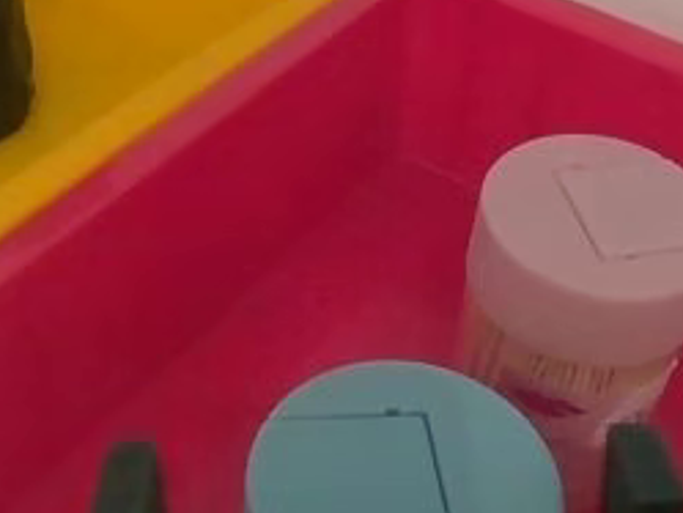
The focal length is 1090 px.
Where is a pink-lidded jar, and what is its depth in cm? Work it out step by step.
Location: (596, 237)
Edge pixels: (467, 271), (676, 360)
Apparent span = sqrt((676 - 467)^2 + (360 - 271)^2) = 227 px
True span: about 4.6 cm
Distance = focal length * true span / apparent span = 1090 * 4.6 / 227 = 22.1 cm
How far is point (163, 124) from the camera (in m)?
0.26
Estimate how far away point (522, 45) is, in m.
0.31
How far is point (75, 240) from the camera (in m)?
0.23
